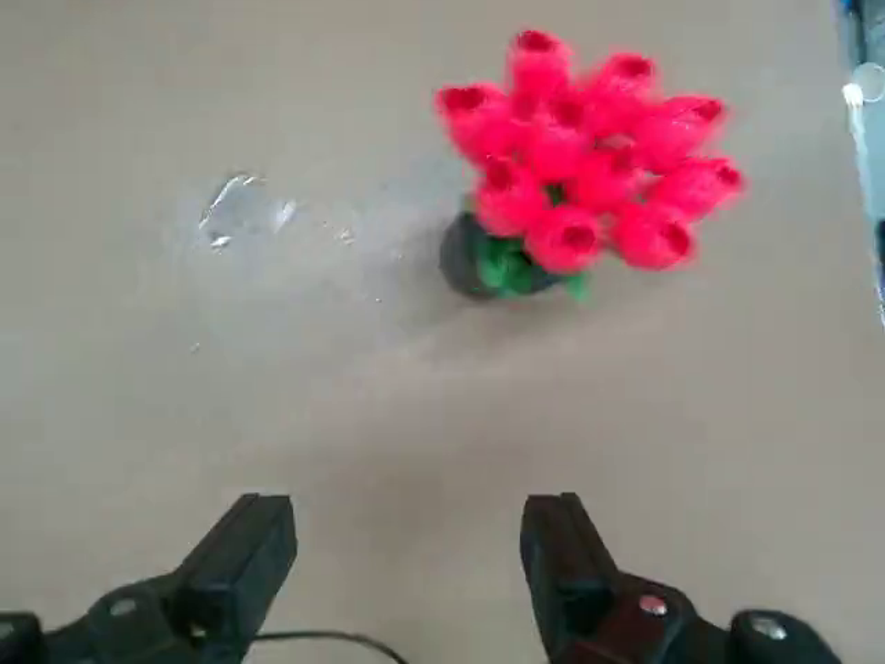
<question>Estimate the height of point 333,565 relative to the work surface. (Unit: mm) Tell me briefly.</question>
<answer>Its height is 0 mm.</answer>
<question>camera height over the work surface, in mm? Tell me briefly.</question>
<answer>The camera is at 573 mm.</answer>
